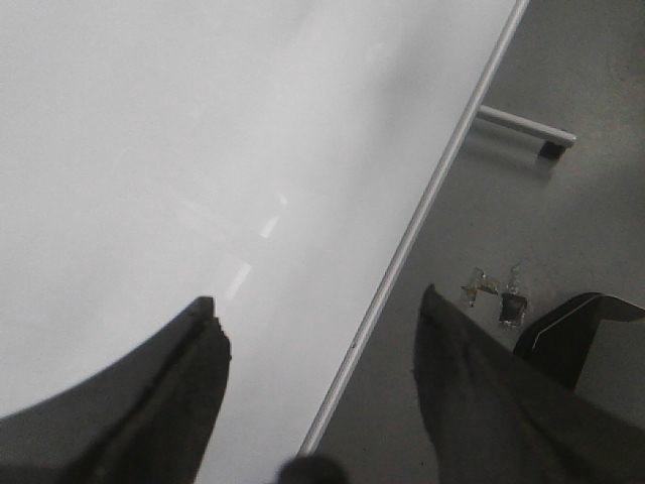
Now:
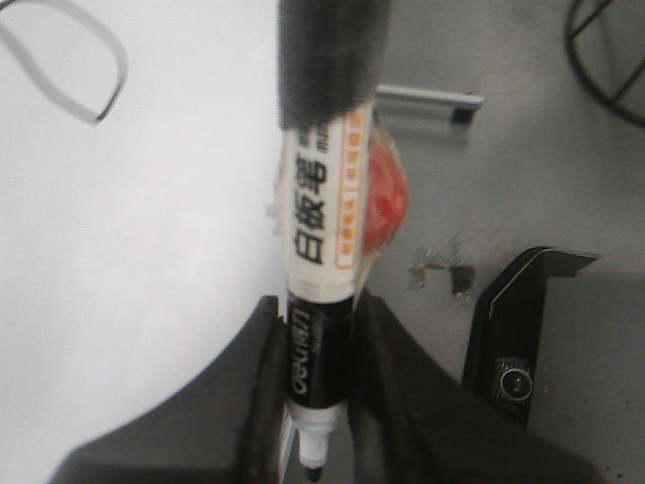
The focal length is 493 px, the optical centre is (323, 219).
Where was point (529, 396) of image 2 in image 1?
hidden
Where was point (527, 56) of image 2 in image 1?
[631, 109]
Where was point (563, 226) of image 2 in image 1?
[627, 280]
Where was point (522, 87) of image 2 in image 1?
[619, 137]
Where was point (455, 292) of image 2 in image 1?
[502, 319]
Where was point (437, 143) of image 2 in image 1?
[520, 171]
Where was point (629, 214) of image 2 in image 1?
out of view
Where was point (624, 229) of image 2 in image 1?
out of view
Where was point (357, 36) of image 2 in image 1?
moved
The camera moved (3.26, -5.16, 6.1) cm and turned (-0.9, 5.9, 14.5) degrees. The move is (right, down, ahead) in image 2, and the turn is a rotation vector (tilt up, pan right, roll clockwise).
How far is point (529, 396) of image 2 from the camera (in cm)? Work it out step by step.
In image 1: hidden, so can't triangulate
Depth by eye: about 79.7 cm
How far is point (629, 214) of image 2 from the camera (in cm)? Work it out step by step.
In image 1: out of view, so can't triangulate
Depth by eye: about 103.0 cm
